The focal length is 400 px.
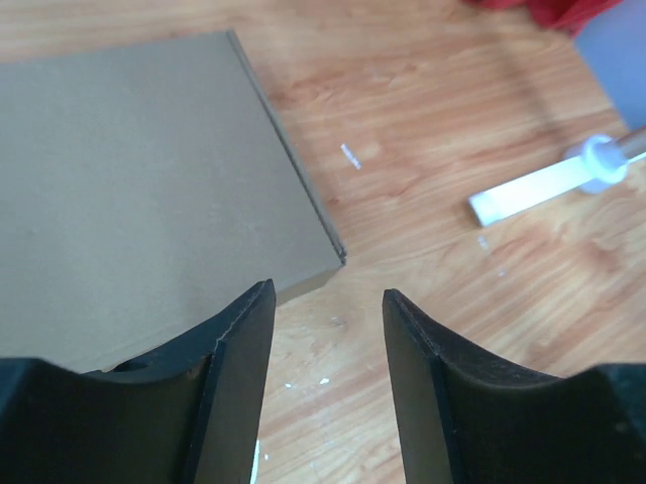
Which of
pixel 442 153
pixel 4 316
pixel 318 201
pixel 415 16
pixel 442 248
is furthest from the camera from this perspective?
pixel 415 16

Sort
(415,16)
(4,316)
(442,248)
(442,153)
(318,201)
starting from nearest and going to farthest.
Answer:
(4,316), (318,201), (442,248), (442,153), (415,16)

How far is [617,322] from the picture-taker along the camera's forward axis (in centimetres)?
37.9

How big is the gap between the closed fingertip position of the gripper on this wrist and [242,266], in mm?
89

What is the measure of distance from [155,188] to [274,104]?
154 mm

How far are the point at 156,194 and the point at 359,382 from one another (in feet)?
0.614

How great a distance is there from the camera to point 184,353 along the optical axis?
8.3 cm

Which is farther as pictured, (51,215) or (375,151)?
(375,151)

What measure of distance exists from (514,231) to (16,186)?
14.98 inches

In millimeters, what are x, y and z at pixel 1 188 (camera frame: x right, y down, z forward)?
(-168, -30, 200)

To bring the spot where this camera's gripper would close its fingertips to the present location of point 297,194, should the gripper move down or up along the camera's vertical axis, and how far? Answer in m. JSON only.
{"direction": "up", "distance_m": 0.051}

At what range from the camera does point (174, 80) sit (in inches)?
9.77

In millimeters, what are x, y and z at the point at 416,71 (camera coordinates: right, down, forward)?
(89, -179, 402)

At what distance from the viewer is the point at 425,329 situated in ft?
0.330

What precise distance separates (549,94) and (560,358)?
0.304m

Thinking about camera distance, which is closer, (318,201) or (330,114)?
(318,201)

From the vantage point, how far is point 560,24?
1.586 feet

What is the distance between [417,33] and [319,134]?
0.184 meters

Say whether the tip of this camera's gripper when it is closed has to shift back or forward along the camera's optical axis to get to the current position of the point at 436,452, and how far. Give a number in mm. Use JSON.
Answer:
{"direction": "back", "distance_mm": 75}

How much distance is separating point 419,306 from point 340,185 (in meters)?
0.119

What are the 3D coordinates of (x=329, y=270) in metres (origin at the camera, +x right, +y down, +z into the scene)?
(0.000, 0.015, 0.244)

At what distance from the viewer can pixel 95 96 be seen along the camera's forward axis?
0.230 m

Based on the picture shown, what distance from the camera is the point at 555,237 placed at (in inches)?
15.27

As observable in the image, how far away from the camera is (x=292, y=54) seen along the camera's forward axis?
36.0 cm

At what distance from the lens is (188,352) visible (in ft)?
0.275

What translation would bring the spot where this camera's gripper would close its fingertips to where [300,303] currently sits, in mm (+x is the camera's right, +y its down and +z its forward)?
(-21, 24, 142)

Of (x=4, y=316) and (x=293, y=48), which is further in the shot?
(x=293, y=48)
